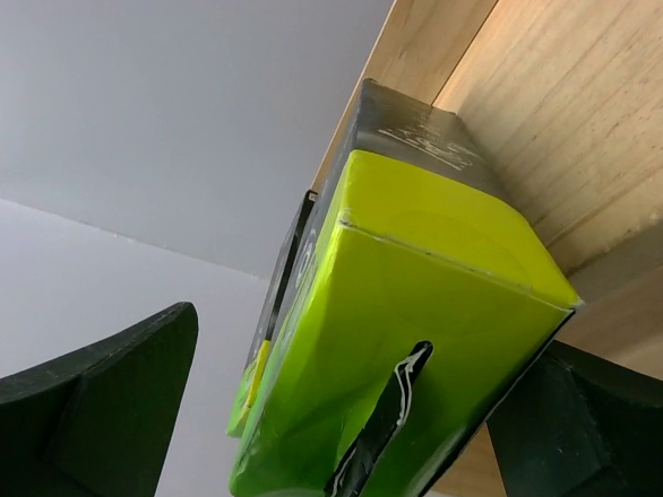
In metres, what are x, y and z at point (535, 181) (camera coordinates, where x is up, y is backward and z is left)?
(0.022, -0.148, -0.068)

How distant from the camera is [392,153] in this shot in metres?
0.126

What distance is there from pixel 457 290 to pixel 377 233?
1.9cm

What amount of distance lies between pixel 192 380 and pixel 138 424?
535mm

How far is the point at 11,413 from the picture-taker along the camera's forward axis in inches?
2.57

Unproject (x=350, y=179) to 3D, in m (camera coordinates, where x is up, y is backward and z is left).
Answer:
(0.015, -0.099, -0.004)

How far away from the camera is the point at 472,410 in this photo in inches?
3.74

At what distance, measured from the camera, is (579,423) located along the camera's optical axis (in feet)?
0.259

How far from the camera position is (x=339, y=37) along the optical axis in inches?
14.59

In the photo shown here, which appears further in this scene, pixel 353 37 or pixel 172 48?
pixel 172 48

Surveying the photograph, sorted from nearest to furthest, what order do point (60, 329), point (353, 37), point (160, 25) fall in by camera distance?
point (353, 37) → point (160, 25) → point (60, 329)

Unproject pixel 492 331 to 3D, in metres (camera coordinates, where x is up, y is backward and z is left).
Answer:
(-0.016, -0.085, -0.031)

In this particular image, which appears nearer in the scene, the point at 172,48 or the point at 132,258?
the point at 172,48

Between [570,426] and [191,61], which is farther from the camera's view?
[191,61]

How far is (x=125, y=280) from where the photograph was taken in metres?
0.647

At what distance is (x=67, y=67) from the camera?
45.0cm

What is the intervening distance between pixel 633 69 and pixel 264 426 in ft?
0.440

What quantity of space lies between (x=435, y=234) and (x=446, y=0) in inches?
8.30

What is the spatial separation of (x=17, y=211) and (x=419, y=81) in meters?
0.641

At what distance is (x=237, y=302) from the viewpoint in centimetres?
68.1

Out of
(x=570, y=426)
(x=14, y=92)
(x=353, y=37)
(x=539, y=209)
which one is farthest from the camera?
(x=14, y=92)

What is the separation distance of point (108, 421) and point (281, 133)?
41.3cm

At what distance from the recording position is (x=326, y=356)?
9.2 cm
